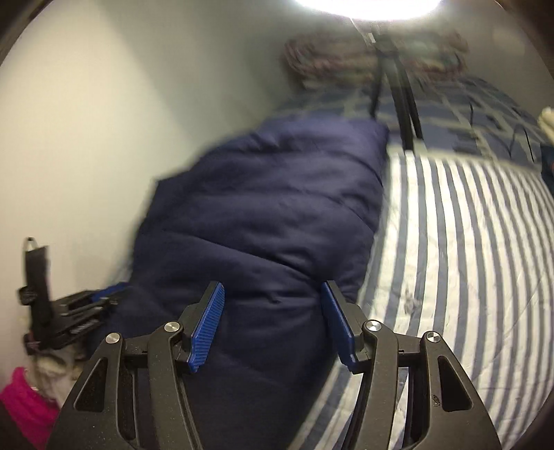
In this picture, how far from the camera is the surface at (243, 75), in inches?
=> approx. 25.2 inches
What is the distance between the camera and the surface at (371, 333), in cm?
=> approx. 6.8 centimeters
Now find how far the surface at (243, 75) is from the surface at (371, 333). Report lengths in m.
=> approx. 0.860 meters
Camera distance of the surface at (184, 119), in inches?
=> approx. 17.8 inches
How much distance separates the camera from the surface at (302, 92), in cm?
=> approx. 61.0 centimeters
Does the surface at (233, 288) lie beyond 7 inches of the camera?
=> no
